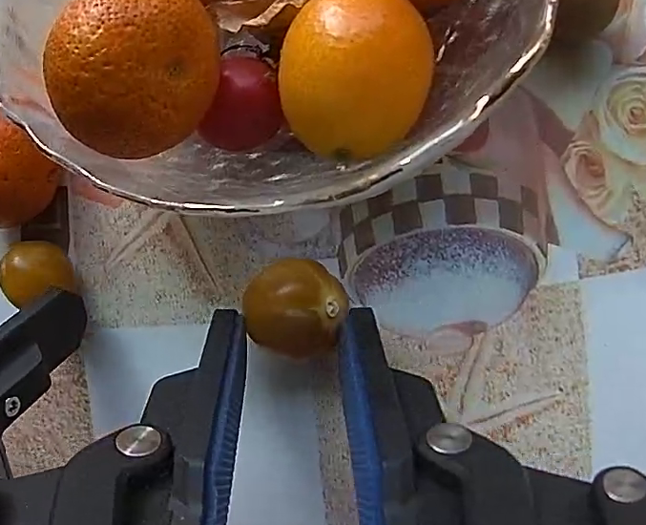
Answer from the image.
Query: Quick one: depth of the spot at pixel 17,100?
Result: 4.2 inches
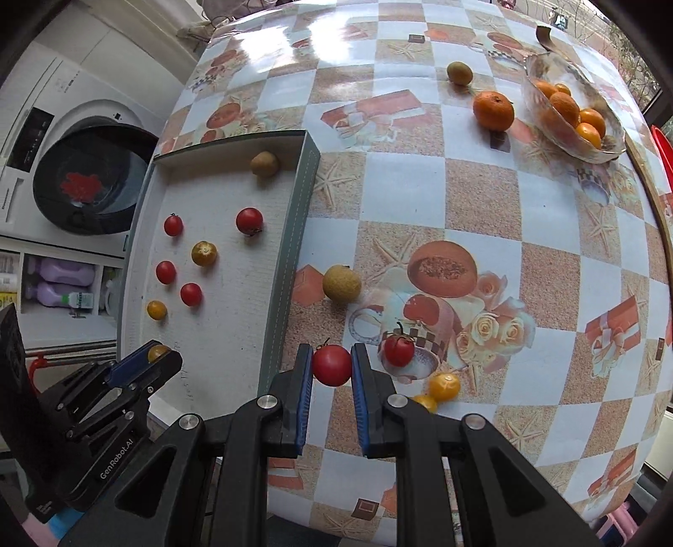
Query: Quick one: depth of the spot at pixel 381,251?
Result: 7.4 inches
